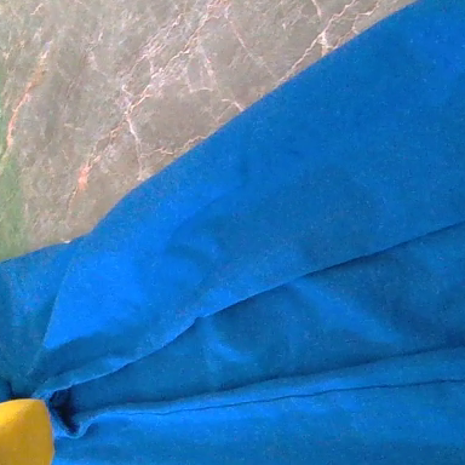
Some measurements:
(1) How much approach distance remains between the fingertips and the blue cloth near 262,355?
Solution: Depth-wise, along the approach, the blue cloth near 262,355 lies in front of the fingers by 0.11 metres.
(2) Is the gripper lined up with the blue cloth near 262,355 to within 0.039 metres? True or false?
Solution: False
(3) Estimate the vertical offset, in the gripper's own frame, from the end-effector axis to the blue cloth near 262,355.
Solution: The up/down move of the end effector in its own frame that lines it up with the blue cloth near 262,355 is 0.08 metres down.
